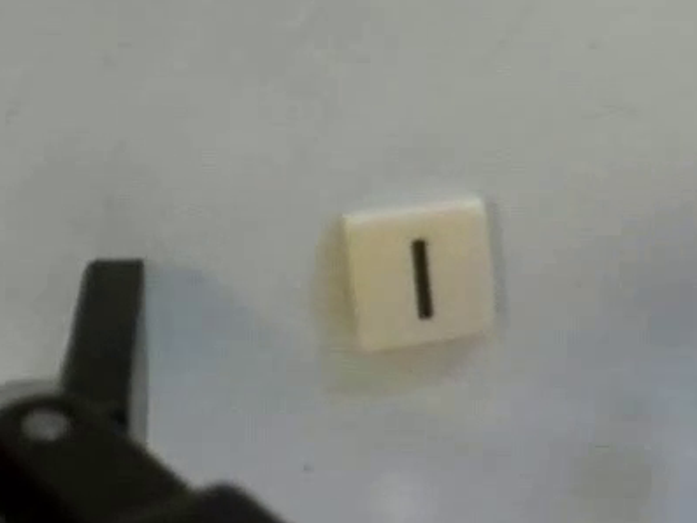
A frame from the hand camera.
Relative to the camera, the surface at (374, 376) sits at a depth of 0.18 m.
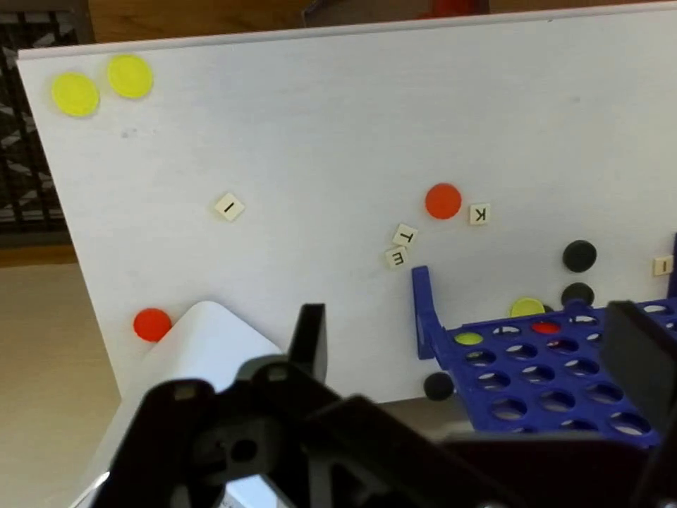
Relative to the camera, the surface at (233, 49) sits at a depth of 0.41 m.
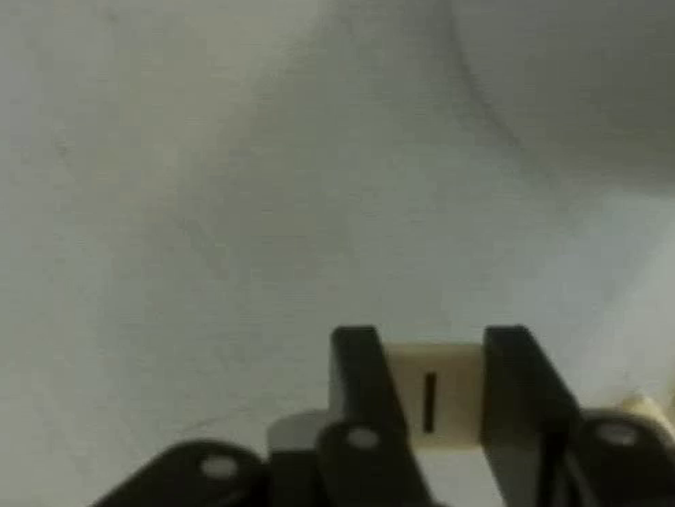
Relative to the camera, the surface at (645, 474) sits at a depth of 0.12 m.
